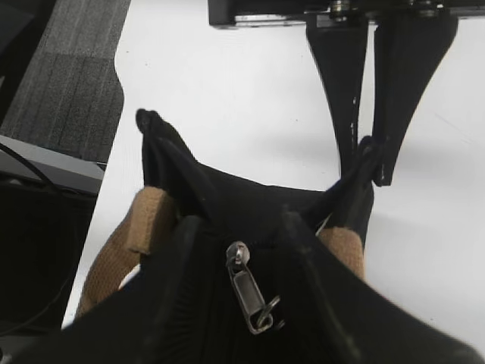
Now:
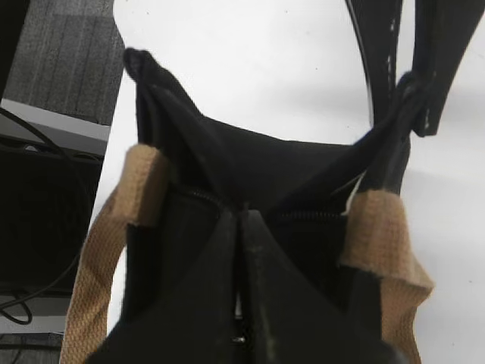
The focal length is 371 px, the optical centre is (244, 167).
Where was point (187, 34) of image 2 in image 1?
[180, 85]
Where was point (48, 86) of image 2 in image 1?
[33, 120]
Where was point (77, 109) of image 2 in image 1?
[60, 144]
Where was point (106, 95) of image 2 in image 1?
[90, 131]
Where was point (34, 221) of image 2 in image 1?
[14, 255]
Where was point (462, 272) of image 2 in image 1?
[421, 306]
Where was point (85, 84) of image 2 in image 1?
[70, 120]
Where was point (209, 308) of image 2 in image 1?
on the gripper
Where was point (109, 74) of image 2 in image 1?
[95, 111]
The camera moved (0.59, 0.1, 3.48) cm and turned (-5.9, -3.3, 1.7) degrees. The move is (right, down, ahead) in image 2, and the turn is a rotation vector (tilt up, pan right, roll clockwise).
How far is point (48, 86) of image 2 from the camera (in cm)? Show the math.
Same point in image 1: (33, 120)
Lens distortion: small
With the camera's turn undone = (33, 120) rotated by (5.9, 3.3, -1.7) degrees = (55, 89)
Shift in x = 55 - 48 = 7 px, too small to triangulate
Estimated depth ~ 124.1 cm
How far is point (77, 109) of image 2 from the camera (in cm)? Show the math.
Same point in image 1: (60, 144)
Lens distortion: small
With the camera's turn undone = (60, 144) rotated by (5.9, 3.3, -1.7) degrees = (83, 111)
Shift in x = 83 - 77 = 6 px, too small to triangulate
Estimated depth ~ 120.5 cm
